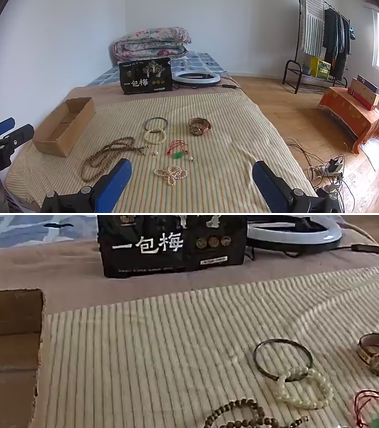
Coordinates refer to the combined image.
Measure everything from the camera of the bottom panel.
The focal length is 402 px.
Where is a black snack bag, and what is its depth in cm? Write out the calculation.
Pixel: (171, 227)
Opposite edges: (97, 232), (246, 217)
Apparent size = sqrt((246 - 97)^2 + (232 - 217)^2) = 150 px
Physical size ≈ 23.7 cm
Distance from the camera = focal length * physical size / apparent size = 402 * 23.7 / 150 = 63.5 cm
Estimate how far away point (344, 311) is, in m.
0.511
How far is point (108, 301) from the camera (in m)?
0.569
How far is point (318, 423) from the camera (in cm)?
35.2
